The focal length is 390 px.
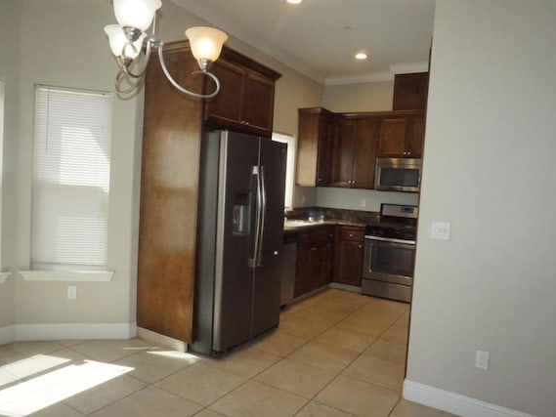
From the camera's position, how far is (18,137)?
3186 mm

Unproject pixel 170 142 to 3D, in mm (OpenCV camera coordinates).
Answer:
(-887, -548, 3228)

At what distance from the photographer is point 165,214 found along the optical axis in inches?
130

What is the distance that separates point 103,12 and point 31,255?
2125mm

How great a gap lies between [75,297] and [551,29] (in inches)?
156

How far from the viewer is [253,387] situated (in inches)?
109

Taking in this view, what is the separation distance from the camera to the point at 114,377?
9.13ft

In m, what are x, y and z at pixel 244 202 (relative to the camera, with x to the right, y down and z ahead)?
(-0.28, -0.05, 3.30)

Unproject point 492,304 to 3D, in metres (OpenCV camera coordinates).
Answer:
(1.35, 0.60, 2.46)

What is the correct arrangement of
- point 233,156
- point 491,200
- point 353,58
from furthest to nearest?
point 353,58 > point 233,156 > point 491,200

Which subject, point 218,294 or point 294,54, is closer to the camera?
point 218,294

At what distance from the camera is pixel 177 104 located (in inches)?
124

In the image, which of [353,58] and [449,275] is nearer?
[449,275]

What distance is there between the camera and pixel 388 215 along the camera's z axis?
566cm

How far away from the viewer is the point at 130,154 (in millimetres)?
3370

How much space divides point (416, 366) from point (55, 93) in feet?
11.6

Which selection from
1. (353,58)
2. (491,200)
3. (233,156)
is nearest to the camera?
(491,200)

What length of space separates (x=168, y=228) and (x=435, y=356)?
2.24m

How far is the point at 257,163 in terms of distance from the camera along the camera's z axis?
3333 mm

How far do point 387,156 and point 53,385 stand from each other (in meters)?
4.53

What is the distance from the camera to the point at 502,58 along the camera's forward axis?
2.40 metres

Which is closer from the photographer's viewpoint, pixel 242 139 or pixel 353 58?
pixel 242 139

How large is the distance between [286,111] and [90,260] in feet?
10.5
